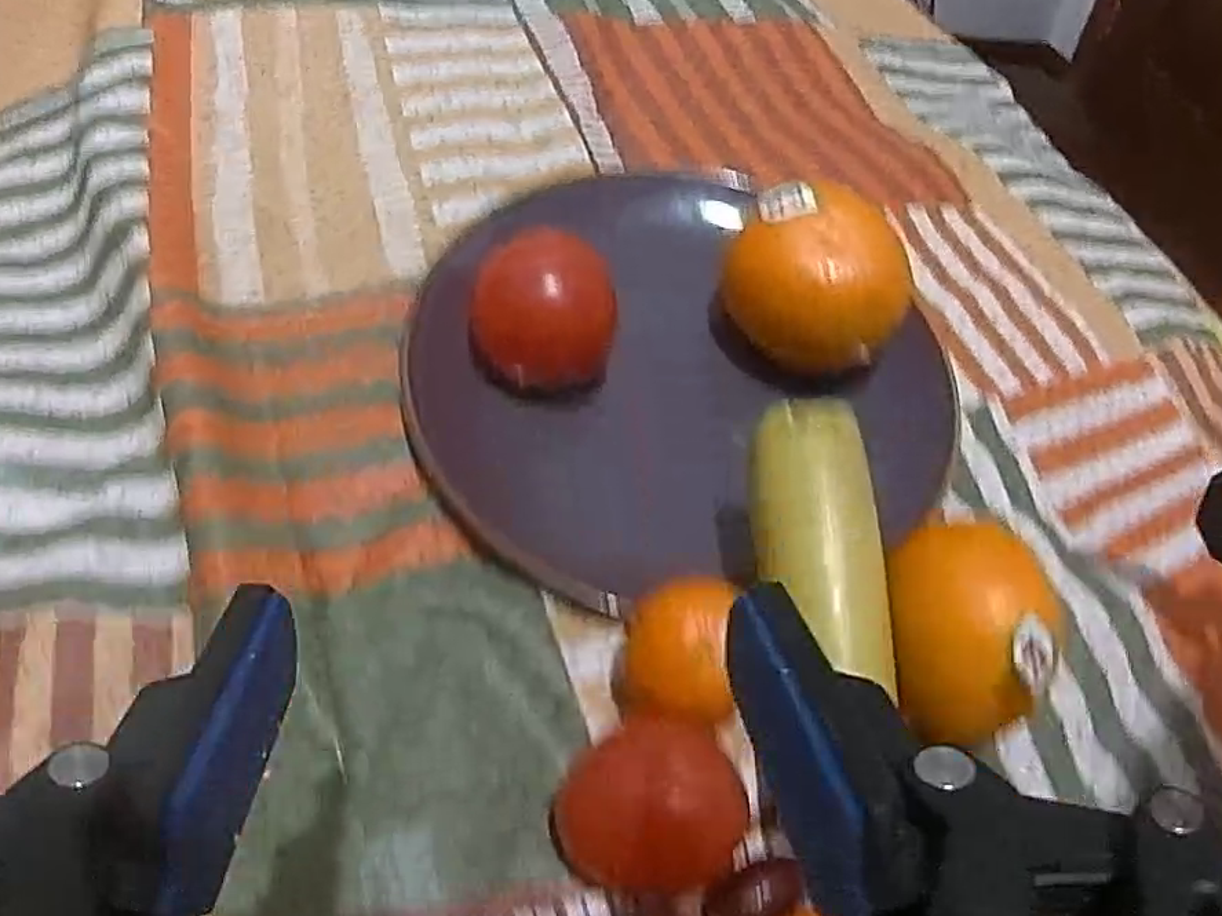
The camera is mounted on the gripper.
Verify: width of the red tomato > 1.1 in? yes
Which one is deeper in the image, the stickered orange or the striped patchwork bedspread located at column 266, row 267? the striped patchwork bedspread
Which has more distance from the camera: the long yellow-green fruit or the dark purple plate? the dark purple plate
